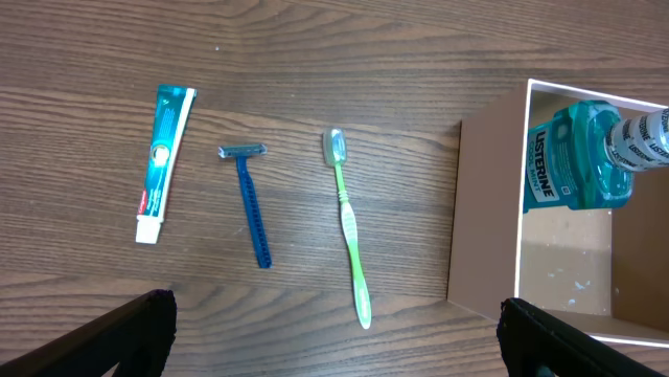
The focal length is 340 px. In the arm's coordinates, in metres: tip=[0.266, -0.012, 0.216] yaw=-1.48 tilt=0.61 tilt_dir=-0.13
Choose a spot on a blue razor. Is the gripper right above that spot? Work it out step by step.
Blue razor: pixel (237, 152)
Going straight down, the gripper lands at: (298, 258)
Gap right in the picture ≈ -0.057 m
Gap up in the picture ≈ 0.094 m
Picture right, in the arm's axes = (cos(yaw), sin(yaw)) = (cos(-1.48), sin(-1.48)) = (0.091, -0.996)
Picture up, in the arm's axes = (-sin(yaw), cos(yaw)) = (0.996, 0.091)
Move = gap right × picture right + gap up × picture up = -0.057 × (0.091, -0.996) + 0.094 × (0.996, 0.091) = (0.088, 0.065) m
New position = tip + move = (0.266, -0.012) + (0.088, 0.065) = (0.354, 0.053) m
Distance to move = √(0.088² + 0.065²) = 0.109 m
Lined up (within 0.02 m)? 0.109 ≥ 0.02, so no
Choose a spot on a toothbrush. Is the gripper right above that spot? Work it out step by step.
Toothbrush: pixel (332, 136)
Going straight down, the gripper lands at: (298, 258)
Gap right in the picture ≈ 0.028 m
Gap up in the picture ≈ 0.111 m
Picture right, in the arm's axes = (cos(yaw), sin(yaw)) = (cos(-1.48), sin(-1.48)) = (0.091, -0.996)
Picture up, in the arm's axes = (-sin(yaw), cos(yaw)) = (0.996, 0.091)
Move = gap right × picture right + gap up × picture up = 0.028 × (0.091, -0.996) + 0.111 × (0.996, 0.091) = (0.113, -0.018) m
New position = tip + move = (0.266, -0.012) + (0.113, -0.018) = (0.379, -0.030) m
Distance to move = √(0.113² + (-0.018)²) = 0.114 m
Lined up (within 0.02 m)? 0.114 ≥ 0.02, so no
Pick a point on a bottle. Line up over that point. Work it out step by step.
Bottle: pixel (591, 148)
Going straight down, the gripper lands at: (298, 258)
Gap right in the picture ≈ 0.191 m
Gap up in the picture ≈ 0.080 m
Picture right, in the arm's axes = (cos(yaw), sin(yaw)) = (cos(-1.48), sin(-1.48)) = (0.091, -0.996)
Picture up, in the arm's axes = (-sin(yaw), cos(yaw)) = (0.996, 0.091)
Move = gap right × picture right + gap up × picture up = 0.191 × (0.091, -0.996) + 0.080 × (0.996, 0.091) = (0.097, -0.183) m
New position = tip + move = (0.266, -0.012) + (0.097, -0.183) = (0.363, -0.195) m
Distance to move = √(0.097² + (-0.183)²) = 0.207 m
Lined up before the move (within 0.02 m)? 0.207 ≥ 0.02, so no
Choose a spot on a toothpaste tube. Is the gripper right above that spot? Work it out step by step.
Toothpaste tube: pixel (175, 95)
Going straight down, the gripper lands at: (298, 258)
Gap right in the picture ≈ -0.116 m
Gap up in the picture ≈ 0.146 m
Picture right, in the arm's axes = (cos(yaw), sin(yaw)) = (cos(-1.48), sin(-1.48)) = (0.091, -0.996)
Picture up, in the arm's axes = (-sin(yaw), cos(yaw)) = (0.996, 0.091)
Move = gap right × picture right + gap up × picture up = -0.116 × (0.091, -0.996) + 0.146 × (0.996, 0.091) = (0.135, 0.129) m
New position = tip + move = (0.266, -0.012) + (0.135, 0.129) = (0.401, 0.117) m
Distance to move = √(0.135² + 0.129²) = 0.187 m
Lined up (within 0.02 m)? 0.187 ≥ 0.02, so no
